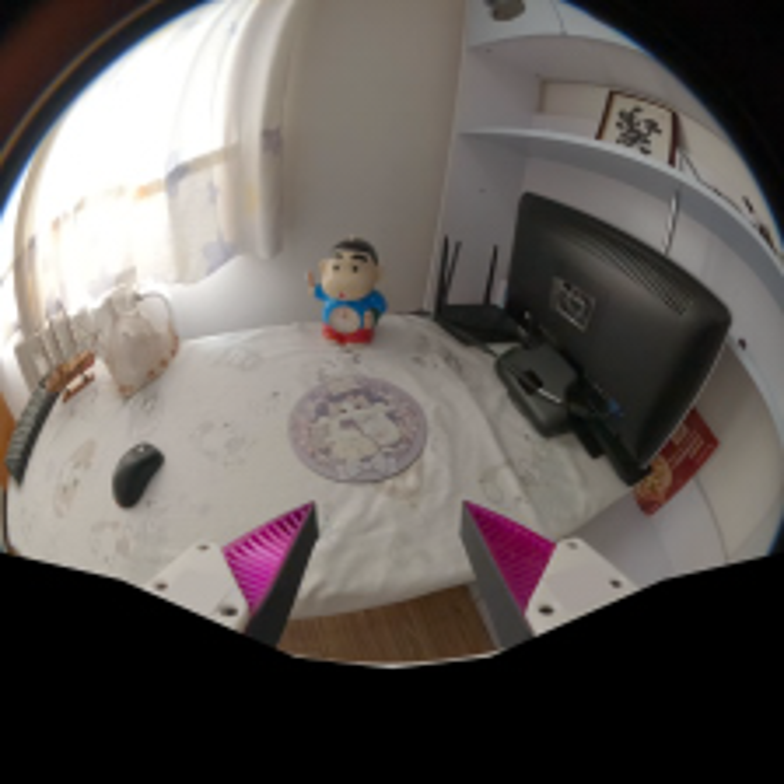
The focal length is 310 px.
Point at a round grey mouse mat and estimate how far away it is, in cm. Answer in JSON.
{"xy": [355, 428], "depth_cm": 48.8}
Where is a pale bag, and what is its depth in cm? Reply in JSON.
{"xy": [138, 341], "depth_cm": 44.2}
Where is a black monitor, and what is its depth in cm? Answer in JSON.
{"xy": [607, 323], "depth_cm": 38.2}
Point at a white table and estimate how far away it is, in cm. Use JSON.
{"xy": [246, 439], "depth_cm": 44.4}
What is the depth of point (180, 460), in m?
0.388
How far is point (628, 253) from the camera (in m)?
0.304
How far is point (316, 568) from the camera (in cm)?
31.6
